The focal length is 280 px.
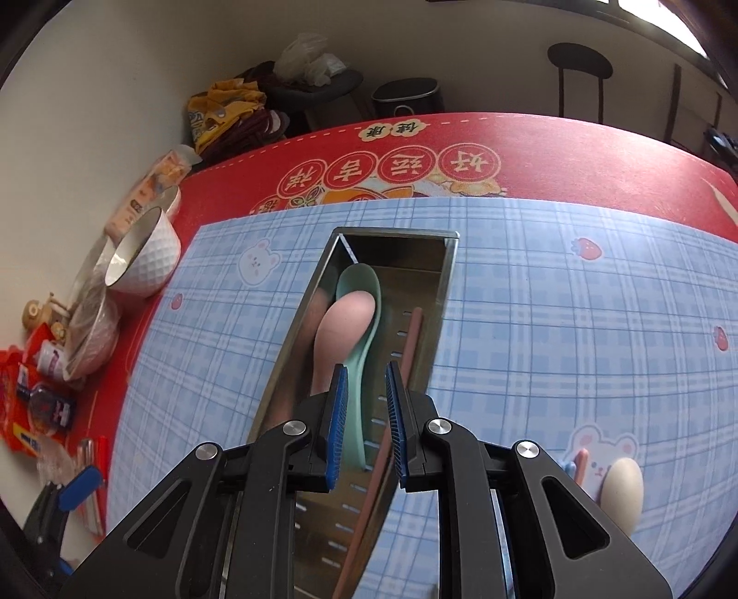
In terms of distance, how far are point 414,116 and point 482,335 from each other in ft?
1.166

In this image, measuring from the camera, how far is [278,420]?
17.1cm

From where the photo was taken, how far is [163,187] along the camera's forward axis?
0.525 metres

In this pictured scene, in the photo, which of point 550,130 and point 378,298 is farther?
point 550,130

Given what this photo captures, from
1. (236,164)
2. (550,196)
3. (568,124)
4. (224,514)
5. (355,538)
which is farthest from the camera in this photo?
(236,164)

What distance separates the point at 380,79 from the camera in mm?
828

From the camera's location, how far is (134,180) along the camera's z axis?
21.45 inches

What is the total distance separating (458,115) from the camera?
13.04 inches

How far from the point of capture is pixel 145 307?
34.6 centimetres

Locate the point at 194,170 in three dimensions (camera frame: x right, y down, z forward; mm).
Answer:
(-446, -358, 594)

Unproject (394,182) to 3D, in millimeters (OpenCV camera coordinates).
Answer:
(33, -134, 289)

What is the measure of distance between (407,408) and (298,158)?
1.366ft

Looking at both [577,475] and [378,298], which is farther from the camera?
[378,298]

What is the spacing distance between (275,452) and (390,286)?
17.2 centimetres

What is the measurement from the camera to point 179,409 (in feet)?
0.766

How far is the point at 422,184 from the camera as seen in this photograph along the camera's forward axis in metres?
0.274

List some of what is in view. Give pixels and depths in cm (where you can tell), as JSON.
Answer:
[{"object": "green spoon", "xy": [354, 408]}, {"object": "cream spoon", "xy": [623, 493]}, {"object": "tray", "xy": [302, 323], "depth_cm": 18.7}]

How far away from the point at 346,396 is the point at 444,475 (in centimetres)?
5.6
